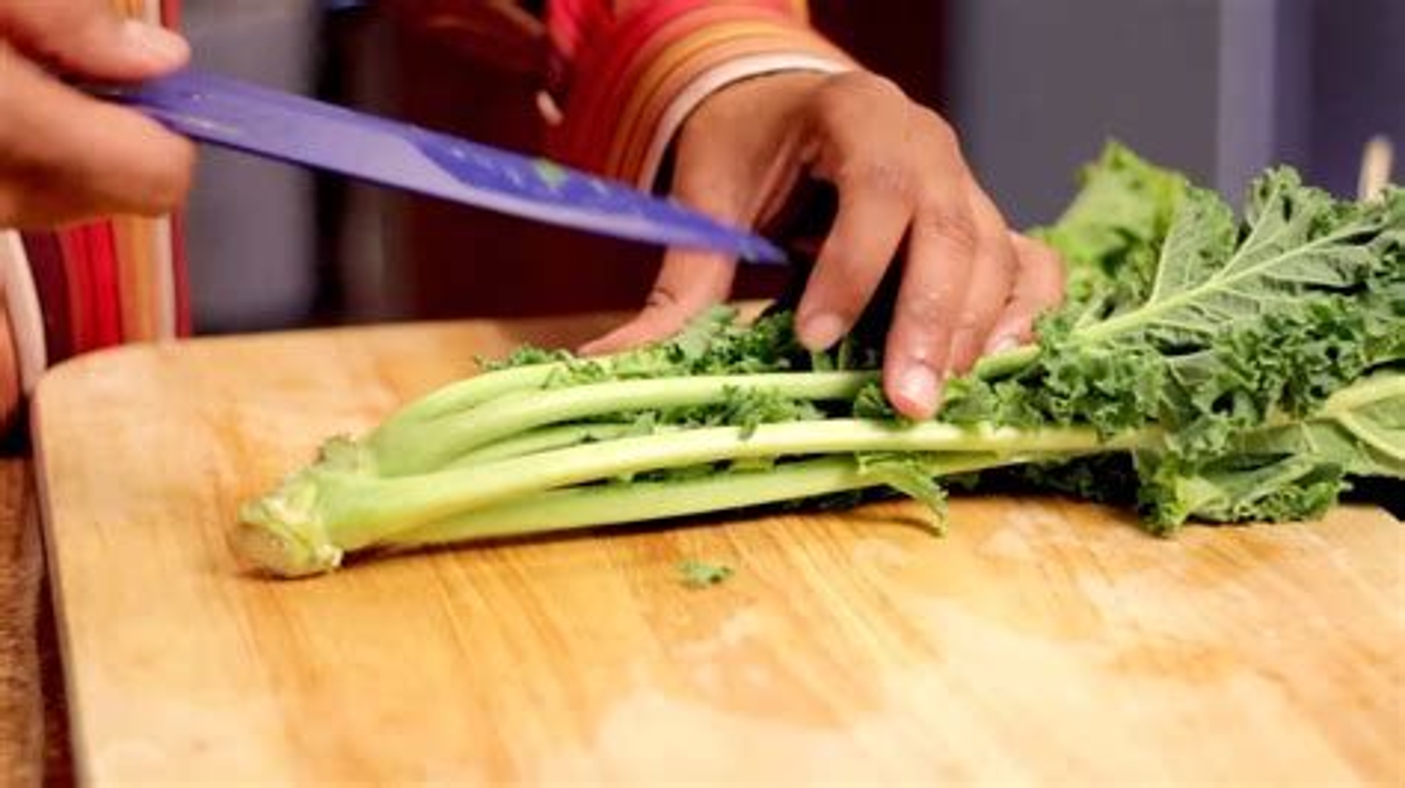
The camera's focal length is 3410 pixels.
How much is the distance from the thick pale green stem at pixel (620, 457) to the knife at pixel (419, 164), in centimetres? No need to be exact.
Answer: 10 centimetres
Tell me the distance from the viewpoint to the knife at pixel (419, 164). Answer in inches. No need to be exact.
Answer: 36 inches
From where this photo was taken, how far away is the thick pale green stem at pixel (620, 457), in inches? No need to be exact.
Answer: 36 inches
